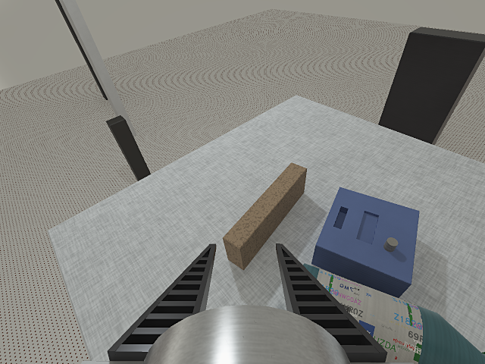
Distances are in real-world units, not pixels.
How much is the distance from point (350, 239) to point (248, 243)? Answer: 11 cm
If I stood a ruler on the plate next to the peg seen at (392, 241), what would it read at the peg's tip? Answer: 1 cm
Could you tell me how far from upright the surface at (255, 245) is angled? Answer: 0°
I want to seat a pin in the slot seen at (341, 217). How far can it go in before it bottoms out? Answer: 1 cm
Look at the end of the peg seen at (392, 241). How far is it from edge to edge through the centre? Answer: 1 cm
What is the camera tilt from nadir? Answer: 46°
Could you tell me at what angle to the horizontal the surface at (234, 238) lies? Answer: 1°
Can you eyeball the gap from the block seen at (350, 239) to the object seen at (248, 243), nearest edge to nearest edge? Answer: 5 cm
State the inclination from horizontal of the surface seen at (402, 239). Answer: 0°
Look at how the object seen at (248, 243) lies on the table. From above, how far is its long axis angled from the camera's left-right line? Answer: 52°
